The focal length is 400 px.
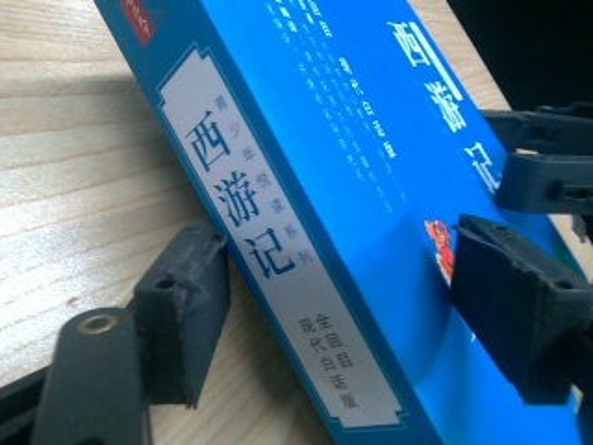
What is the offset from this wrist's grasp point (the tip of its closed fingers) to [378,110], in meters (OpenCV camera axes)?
(0.016, -0.044, 0.015)

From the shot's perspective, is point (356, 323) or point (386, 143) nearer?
point (356, 323)

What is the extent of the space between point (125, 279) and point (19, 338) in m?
0.03

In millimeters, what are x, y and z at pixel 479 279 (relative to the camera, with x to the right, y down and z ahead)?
(39, 12, 86)

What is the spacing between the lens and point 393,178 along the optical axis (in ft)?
0.34

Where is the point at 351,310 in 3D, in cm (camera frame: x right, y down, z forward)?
(1.1, 1.8, 8.1)

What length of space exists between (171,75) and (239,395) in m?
0.08

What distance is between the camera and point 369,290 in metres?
0.08

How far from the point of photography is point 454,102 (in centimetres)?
18.4

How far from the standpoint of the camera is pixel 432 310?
91 mm

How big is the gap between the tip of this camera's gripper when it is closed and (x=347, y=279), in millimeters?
35

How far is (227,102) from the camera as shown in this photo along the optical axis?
7.8 cm

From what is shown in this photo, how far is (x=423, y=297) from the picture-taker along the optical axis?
90mm

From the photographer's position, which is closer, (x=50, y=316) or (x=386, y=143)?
(x=50, y=316)

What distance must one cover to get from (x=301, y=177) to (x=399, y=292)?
0.03 m

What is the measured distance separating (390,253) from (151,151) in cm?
8.0

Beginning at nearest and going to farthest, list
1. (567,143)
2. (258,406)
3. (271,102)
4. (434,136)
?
(271,102), (258,406), (434,136), (567,143)

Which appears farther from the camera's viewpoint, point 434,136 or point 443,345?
point 434,136

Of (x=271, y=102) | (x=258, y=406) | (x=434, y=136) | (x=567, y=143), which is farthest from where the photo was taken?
(x=567, y=143)

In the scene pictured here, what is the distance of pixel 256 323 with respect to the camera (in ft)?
0.41

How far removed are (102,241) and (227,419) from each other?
5.7cm

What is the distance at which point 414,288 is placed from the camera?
89 millimetres

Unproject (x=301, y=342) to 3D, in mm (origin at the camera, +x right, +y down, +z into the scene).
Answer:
(1, 28, 94)

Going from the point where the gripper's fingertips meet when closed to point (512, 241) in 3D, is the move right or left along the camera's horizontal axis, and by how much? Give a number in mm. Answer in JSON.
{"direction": "right", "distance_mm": 34}

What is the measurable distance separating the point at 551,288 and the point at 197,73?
7.4 centimetres

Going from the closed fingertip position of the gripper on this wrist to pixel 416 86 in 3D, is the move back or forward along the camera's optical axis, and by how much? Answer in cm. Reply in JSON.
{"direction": "forward", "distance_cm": 4.7}

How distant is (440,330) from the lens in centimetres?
9.0
